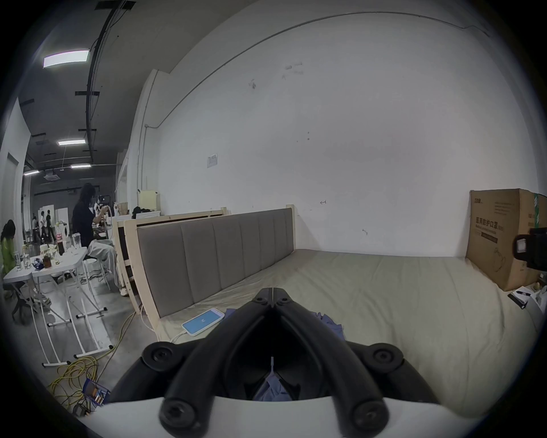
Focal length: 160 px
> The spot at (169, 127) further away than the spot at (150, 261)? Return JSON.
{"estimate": true}
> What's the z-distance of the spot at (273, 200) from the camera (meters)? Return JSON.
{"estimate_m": 1.50}
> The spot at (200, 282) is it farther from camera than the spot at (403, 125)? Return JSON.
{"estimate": false}
